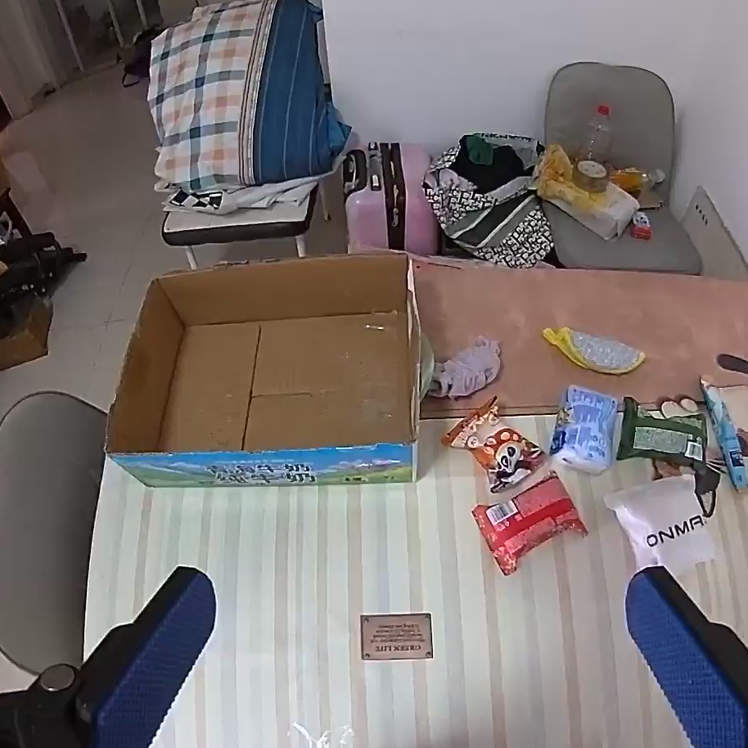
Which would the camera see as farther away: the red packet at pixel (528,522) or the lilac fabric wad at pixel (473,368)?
The lilac fabric wad
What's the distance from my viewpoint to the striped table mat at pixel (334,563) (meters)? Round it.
0.52 m
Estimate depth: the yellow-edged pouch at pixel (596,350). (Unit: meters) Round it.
0.60 m
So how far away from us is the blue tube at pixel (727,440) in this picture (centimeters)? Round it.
56 cm
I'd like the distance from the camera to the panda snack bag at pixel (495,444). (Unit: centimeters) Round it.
54 cm
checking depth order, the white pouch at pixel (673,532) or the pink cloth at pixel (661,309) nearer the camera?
The white pouch
